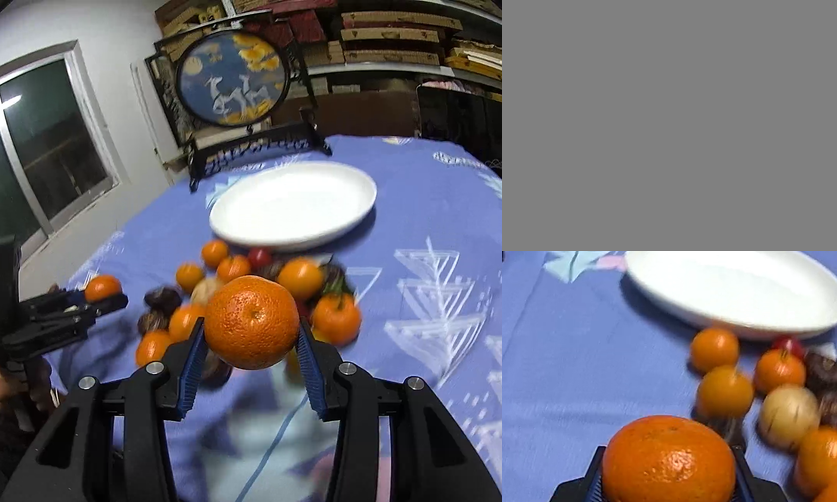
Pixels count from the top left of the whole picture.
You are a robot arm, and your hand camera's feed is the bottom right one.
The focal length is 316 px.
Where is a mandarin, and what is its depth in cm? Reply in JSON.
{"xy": [669, 475], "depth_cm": 8.9}
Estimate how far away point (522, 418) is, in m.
0.193
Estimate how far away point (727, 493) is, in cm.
9.7
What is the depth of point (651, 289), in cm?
26.9
